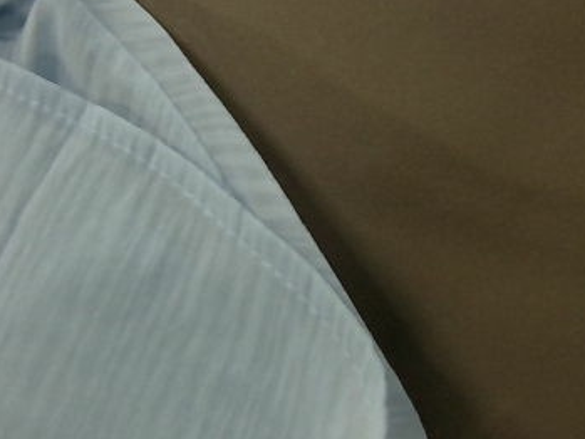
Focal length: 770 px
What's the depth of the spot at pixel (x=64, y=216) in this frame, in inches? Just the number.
7.5

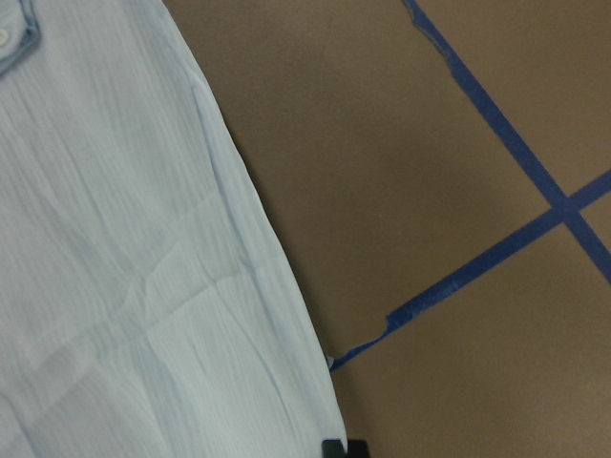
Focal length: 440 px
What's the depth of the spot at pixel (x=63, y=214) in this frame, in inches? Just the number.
11.5

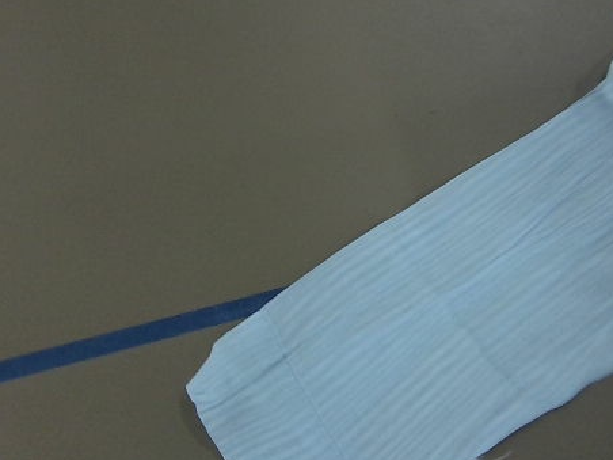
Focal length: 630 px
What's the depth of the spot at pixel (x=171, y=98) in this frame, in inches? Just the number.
13.3

